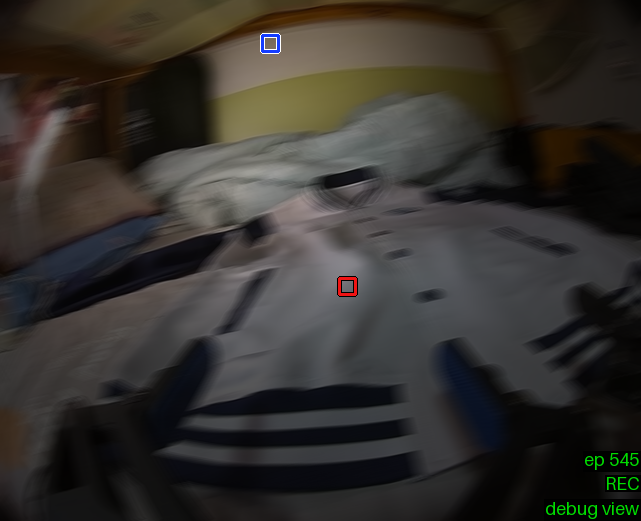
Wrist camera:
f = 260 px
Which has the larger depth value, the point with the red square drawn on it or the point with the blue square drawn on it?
The point with the blue square drawn on it

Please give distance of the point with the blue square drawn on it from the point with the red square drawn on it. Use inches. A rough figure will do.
46 in

